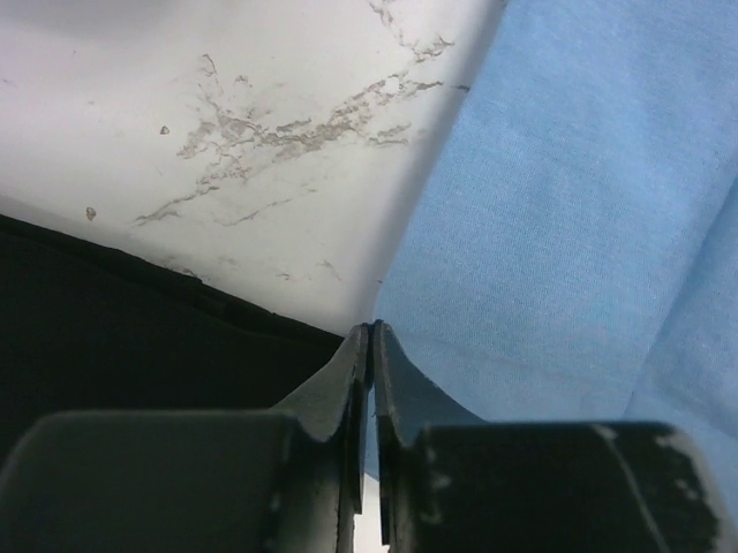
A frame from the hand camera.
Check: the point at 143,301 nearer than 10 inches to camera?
yes
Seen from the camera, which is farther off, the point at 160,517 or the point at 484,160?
the point at 484,160
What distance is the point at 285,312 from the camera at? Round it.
6 inches
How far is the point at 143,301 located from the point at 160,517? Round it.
5 inches
